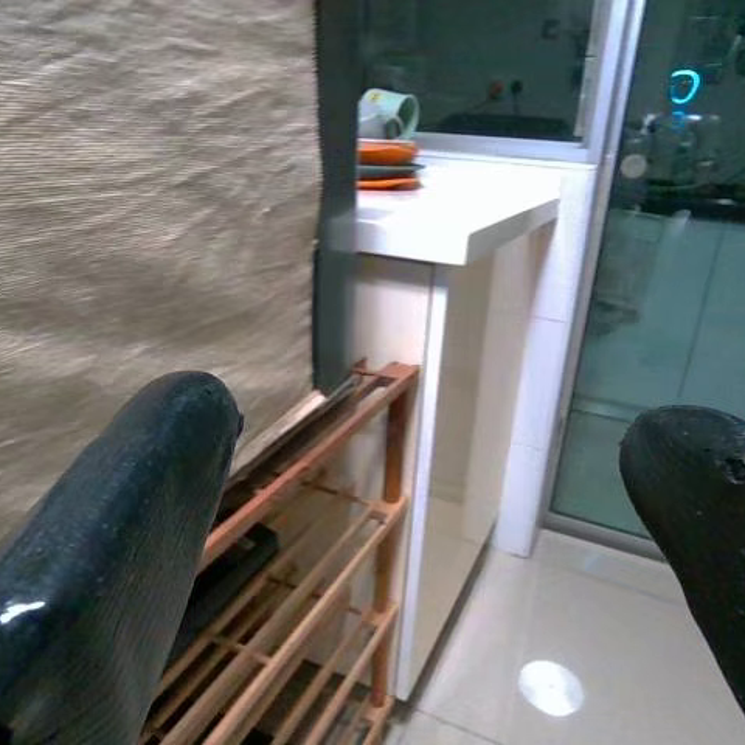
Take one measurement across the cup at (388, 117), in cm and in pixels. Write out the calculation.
Physical span ~ 7.5 cm
Opposite edges: (388, 90), (388, 138)
Apparent span = 138 - 90 = 48 px
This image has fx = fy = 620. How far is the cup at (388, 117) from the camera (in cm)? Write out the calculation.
Distance = focal length * physical span / apparent span = 620 * 7.5 / 48 = 96.9 cm
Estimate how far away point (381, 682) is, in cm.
86.1
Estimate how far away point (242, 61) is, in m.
0.363
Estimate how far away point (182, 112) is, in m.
0.327
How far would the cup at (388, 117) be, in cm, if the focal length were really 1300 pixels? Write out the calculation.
Distance = focal length * physical span / apparent span = 1300 * 7.5 / 48 = 203.1 cm
